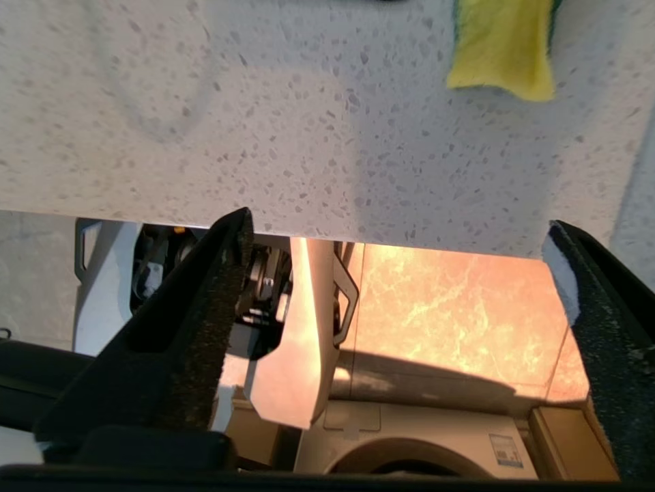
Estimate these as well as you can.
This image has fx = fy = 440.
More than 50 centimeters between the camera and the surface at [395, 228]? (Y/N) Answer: N.
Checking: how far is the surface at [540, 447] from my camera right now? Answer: Approximately 122.8 centimeters.
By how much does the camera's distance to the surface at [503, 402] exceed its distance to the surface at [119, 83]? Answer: Approximately 113.9 centimeters.
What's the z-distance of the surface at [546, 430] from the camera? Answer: Approximately 123.6 centimeters.
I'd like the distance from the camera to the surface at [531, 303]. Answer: Approximately 116.0 centimeters.
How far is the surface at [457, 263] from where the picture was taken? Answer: Approximately 113.8 centimeters.
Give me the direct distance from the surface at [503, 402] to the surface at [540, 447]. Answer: Approximately 15.9 centimeters.
